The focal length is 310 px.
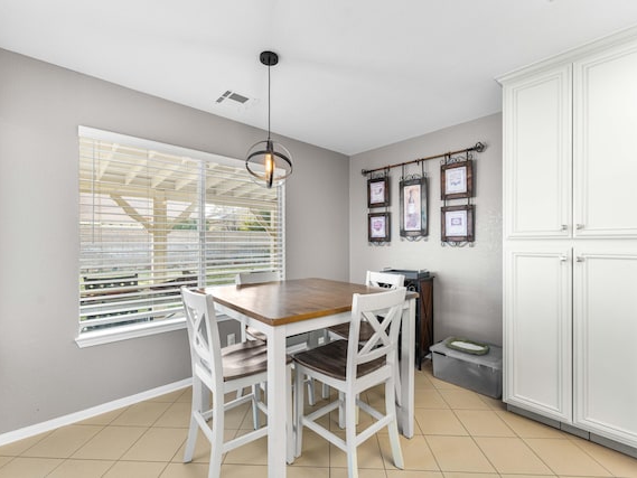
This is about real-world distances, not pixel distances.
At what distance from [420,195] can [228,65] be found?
2.24 meters

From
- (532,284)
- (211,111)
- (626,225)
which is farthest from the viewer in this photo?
(211,111)

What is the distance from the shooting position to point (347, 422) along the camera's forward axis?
1.50 m

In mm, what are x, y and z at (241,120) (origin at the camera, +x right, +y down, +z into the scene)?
(-742, -1139, 2990)

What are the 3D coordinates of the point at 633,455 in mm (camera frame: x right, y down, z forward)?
(1782, 1224, 1777)

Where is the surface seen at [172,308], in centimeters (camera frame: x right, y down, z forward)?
(-121, 58, 259)

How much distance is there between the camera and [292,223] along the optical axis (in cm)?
351

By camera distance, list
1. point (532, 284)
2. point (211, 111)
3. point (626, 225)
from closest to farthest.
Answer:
point (626, 225), point (532, 284), point (211, 111)

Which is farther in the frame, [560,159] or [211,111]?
[211,111]

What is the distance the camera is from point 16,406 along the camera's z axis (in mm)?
1913

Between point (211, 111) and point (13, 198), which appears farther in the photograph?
point (211, 111)

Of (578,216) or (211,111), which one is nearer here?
(578,216)

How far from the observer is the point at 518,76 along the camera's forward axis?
216cm

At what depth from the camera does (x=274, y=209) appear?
3376mm

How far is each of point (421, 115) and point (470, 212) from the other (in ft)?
3.39

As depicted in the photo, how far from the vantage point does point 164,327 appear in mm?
2489

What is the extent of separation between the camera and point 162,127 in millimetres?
2546

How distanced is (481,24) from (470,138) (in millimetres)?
1436

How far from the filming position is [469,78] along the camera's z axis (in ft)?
7.52

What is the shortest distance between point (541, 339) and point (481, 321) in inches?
36.4

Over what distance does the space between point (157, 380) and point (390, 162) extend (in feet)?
10.5

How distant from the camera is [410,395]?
1952 millimetres

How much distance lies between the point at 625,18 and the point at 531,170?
863mm
